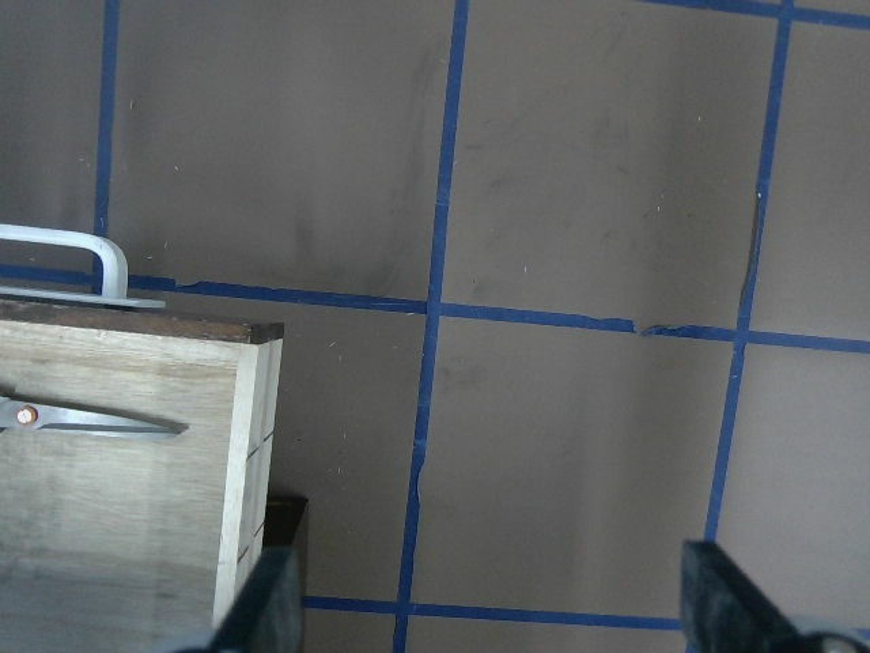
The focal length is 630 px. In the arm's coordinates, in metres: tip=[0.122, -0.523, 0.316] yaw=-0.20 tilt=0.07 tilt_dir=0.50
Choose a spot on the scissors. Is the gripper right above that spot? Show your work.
Scissors: at (19, 414)
Going straight down, the gripper lands at: (434, 381)
Gap right in the picture ≈ -0.231 m
Gap up in the picture ≈ 0.005 m, ignoring height (the point only appears below the landing spot because of the viewpoint)
Picture right, in the arm's axes = (cos(yaw), sin(yaw)) = (cos(-0.20), sin(-0.20)) = (0.980, -0.199)
Picture up, in the arm's axes = (-sin(yaw), cos(yaw)) = (0.199, 0.980)
Move = gap right × picture right + gap up × picture up = -0.231 × (0.980, -0.199) + 0.005 × (0.199, 0.980) = (-0.225, 0.051) m
New position = tip + move = (0.122, -0.523) + (-0.225, 0.051) = (-0.103, -0.472) m
Distance to move = √((-0.225)² + 0.051²) = 0.231 m
Lined up (within 0.02 m)? 0.231 ≥ 0.02, so no
